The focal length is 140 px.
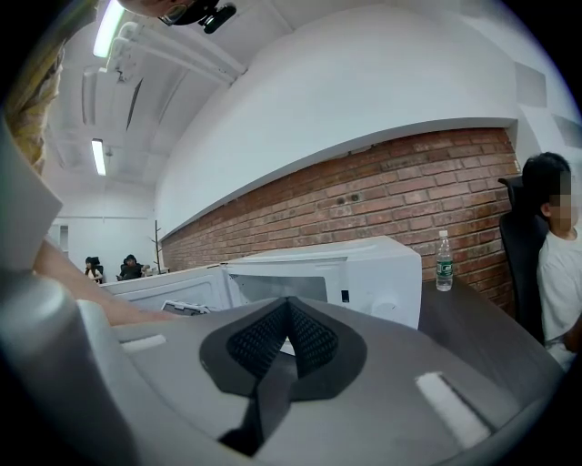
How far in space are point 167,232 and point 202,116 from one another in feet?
6.440

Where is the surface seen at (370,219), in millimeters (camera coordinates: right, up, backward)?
(374, 52, -593)

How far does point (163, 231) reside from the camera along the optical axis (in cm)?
219.9

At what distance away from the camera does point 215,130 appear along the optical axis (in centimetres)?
105.4

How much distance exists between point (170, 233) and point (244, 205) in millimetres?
2023

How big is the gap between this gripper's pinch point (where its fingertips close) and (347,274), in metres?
0.113

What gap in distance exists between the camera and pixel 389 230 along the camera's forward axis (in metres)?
0.549

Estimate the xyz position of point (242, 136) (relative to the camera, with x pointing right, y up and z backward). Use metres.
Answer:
(-0.349, 0.673, -0.843)

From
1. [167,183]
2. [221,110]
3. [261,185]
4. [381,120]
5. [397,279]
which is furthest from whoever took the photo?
[167,183]

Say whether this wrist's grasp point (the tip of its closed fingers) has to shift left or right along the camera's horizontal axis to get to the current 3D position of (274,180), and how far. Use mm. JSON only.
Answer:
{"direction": "left", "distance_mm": 103}

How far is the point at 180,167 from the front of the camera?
155.9 centimetres

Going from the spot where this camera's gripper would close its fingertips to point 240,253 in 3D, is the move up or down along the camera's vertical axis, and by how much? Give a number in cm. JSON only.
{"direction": "down", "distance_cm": 13.3}

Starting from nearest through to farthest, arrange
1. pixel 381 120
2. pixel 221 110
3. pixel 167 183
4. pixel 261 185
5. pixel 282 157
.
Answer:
pixel 381 120
pixel 282 157
pixel 261 185
pixel 221 110
pixel 167 183

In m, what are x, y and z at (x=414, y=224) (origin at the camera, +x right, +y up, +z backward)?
(0.547, 0.029, -0.490)

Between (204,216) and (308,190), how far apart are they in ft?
4.145

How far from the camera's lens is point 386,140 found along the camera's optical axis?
0.491 meters

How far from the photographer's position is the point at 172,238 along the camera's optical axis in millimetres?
2252

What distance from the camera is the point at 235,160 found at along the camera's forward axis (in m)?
0.876

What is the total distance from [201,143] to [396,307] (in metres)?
1.876

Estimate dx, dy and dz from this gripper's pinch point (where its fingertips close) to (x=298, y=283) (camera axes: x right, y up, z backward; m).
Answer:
(0.039, -0.164, -0.438)

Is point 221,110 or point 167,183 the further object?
point 167,183

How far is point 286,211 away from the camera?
830mm

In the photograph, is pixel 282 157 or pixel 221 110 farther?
pixel 221 110

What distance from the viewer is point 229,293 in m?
0.355

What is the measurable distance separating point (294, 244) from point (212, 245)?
3.239 feet

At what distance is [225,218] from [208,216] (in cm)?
34.5

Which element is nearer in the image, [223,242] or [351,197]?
[351,197]
